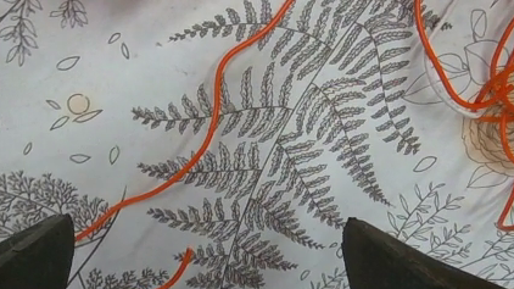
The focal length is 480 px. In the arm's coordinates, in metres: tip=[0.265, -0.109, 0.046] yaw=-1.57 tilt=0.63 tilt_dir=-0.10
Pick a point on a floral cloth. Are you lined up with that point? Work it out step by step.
Floral cloth: pixel (7, 98)
Going straight down, the gripper lands at: (204, 201)
Offset right in the image ≈ -0.067 m
Offset up in the image ≈ 0.038 m
Image right, in the arm's axes = (cos(yaw), sin(yaw)) = (cos(-1.57), sin(-1.57)) = (0.001, -1.000)
Image up, in the arm's axes = (-sin(yaw), cos(yaw)) = (1.000, 0.001)
Move = offset right × image right + offset up × image up = -0.067 × (0.001, -1.000) + 0.038 × (1.000, 0.001) = (0.038, 0.067) m
Target = tip + move = (0.265, -0.109) + (0.038, 0.067) = (0.303, -0.042) m
Length of the move = √(0.038² + 0.067²) = 0.077 m
Lined up (within 0.02 m)? 0.077 ≥ 0.02, so no
